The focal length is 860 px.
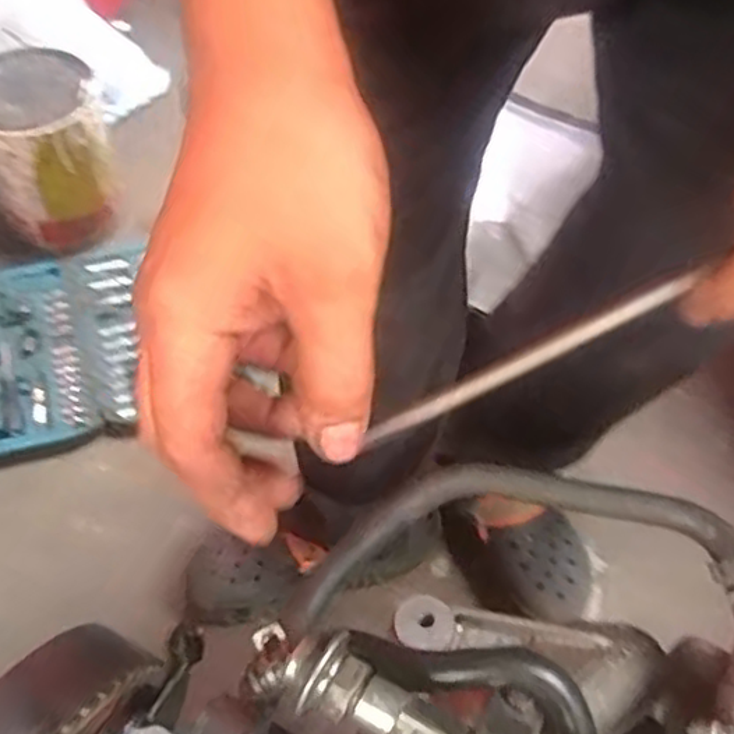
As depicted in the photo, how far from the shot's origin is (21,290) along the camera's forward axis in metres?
1.121

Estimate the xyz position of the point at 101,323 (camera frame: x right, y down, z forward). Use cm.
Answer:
(-33.5, -4.9, 107.1)

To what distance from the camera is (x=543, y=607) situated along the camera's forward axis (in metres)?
0.870

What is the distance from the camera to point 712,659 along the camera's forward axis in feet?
1.305

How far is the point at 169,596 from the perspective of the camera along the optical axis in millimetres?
905

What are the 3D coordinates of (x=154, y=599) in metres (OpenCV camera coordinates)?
(-0.233, 0.256, 0.901)

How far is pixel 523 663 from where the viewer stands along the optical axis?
320mm

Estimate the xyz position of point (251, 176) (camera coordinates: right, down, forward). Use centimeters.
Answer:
(-3.2, -5.0, 23.9)

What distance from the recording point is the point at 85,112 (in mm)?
1082

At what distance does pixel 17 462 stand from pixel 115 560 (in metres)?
0.168

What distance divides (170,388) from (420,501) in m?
0.179

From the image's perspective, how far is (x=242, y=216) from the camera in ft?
0.785

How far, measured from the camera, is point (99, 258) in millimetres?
1173

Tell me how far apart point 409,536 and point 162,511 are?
0.969 ft

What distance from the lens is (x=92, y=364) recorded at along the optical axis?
40.92 inches

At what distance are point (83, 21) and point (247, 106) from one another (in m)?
1.195
